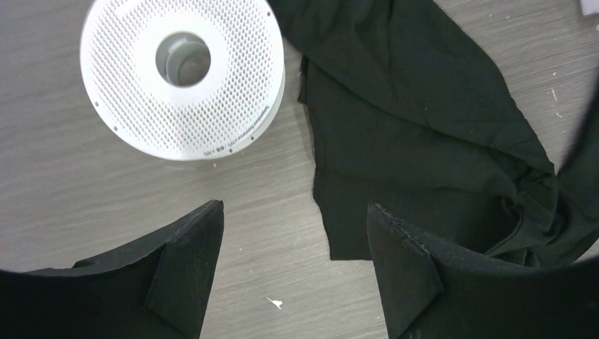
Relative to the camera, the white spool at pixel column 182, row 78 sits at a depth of 0.363 m.
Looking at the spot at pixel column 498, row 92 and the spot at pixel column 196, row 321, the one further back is the spot at pixel column 498, row 92.
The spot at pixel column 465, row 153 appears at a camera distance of 0.341 m.
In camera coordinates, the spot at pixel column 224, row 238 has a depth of 0.377 m.
